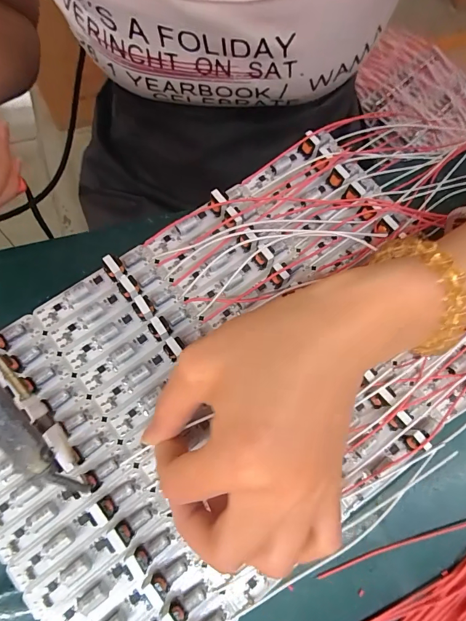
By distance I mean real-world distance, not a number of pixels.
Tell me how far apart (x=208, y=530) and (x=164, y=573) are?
0.05 meters

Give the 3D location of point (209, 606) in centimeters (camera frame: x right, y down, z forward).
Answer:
(-1.2, 14.5, 15.6)

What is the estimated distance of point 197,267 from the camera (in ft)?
0.71

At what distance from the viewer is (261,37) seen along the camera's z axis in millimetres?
237

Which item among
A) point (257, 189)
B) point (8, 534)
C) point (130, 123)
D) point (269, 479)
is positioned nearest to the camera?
point (269, 479)

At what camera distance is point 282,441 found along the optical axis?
4.57 inches

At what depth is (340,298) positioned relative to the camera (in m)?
0.14

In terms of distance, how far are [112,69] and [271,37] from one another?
0.394 ft

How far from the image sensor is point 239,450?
0.370 feet

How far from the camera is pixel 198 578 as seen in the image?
0.529 feet

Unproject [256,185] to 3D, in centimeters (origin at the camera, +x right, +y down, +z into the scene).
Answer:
(1.5, -8.0, 24.1)

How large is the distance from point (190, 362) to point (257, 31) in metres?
0.22

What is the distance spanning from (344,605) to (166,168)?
15.43 inches

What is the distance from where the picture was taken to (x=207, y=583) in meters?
0.16

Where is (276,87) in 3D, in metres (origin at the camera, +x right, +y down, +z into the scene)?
(0.031, -0.161, 0.276)

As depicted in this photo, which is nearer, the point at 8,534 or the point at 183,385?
the point at 183,385

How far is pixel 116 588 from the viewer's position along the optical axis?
156 millimetres

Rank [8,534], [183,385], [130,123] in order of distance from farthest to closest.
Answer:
[130,123] > [8,534] > [183,385]

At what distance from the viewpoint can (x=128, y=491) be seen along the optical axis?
16.6 cm

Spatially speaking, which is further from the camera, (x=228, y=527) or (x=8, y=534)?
(x=8, y=534)

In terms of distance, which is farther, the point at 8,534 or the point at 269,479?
the point at 8,534

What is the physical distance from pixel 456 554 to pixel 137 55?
14.37 inches

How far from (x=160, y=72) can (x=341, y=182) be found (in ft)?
0.51
